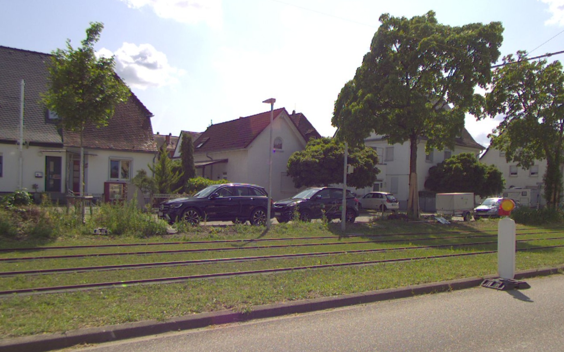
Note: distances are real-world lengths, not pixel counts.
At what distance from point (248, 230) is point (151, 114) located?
18.0 metres

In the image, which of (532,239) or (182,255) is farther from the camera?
(532,239)

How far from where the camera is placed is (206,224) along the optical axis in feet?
56.1

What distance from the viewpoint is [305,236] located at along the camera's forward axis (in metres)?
14.7

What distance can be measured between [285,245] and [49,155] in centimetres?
1911

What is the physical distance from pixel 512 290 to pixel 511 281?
364 mm

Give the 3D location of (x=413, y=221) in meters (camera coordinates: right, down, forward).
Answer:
(6.42, 2.16, 21.03)

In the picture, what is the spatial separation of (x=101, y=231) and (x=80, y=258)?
3427 mm

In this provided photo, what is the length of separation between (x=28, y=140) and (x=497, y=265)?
24.5 metres

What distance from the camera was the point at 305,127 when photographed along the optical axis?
5569cm

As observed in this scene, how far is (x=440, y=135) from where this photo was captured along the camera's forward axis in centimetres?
2678

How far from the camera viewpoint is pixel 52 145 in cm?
2458

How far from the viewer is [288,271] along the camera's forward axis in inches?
329

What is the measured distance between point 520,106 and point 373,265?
3005 centimetres

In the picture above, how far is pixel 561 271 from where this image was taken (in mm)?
9506

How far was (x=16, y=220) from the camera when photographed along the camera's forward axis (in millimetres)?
11999

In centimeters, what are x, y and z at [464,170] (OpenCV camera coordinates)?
(1624, -44, 3889)

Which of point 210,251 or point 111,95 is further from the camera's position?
point 111,95

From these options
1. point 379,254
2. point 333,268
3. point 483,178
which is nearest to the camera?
point 333,268

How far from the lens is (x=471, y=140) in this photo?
47209 mm

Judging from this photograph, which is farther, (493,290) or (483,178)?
(483,178)

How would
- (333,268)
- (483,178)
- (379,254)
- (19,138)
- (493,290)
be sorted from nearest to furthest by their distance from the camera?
(493,290) → (333,268) → (379,254) → (19,138) → (483,178)

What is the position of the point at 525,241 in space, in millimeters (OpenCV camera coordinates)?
(8606, 2257, 15410)
